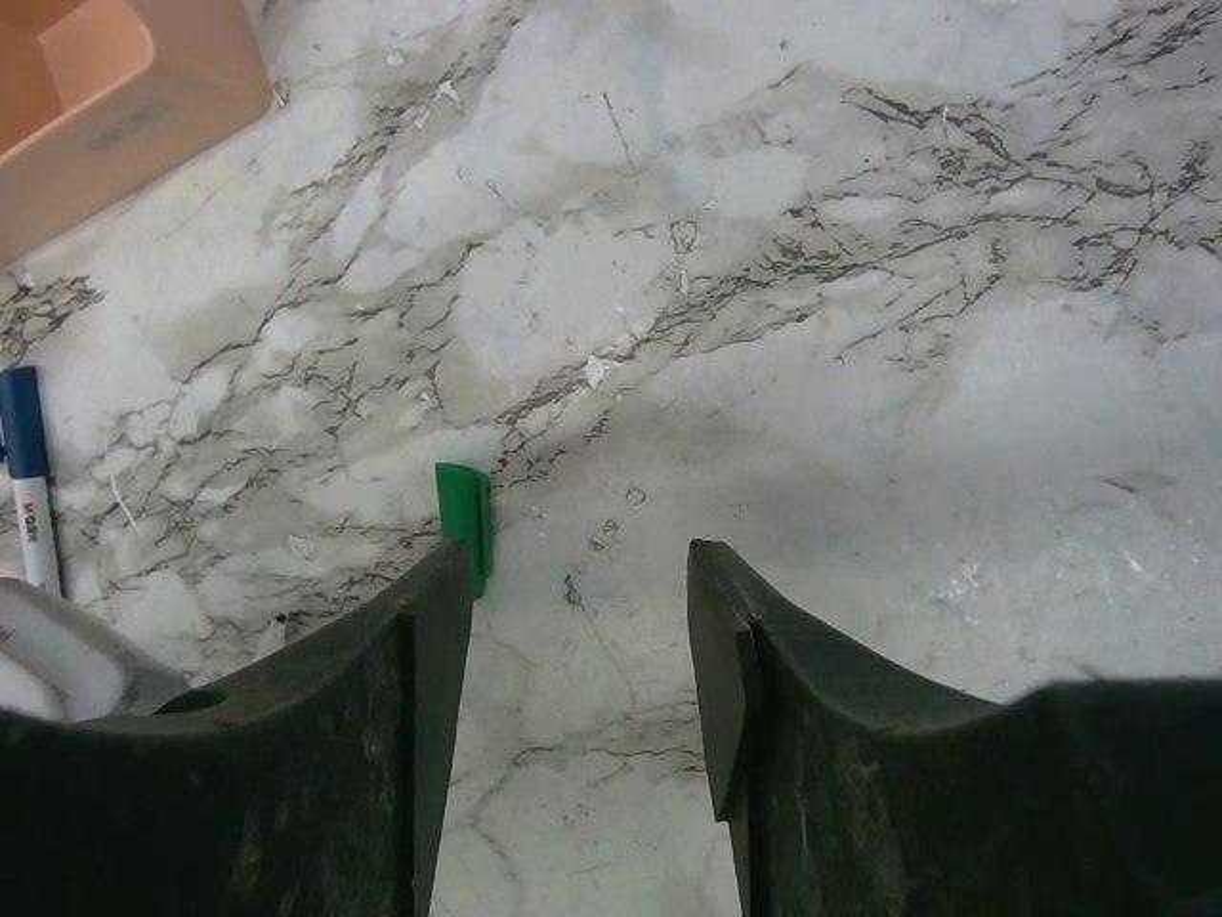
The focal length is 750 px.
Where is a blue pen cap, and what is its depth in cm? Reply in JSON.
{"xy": [20, 383], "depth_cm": 27.4}
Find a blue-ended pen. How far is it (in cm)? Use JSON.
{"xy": [23, 447], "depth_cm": 27.6}
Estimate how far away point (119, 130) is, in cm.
21.6
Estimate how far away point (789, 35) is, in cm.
18.3
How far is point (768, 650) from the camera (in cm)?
8.9
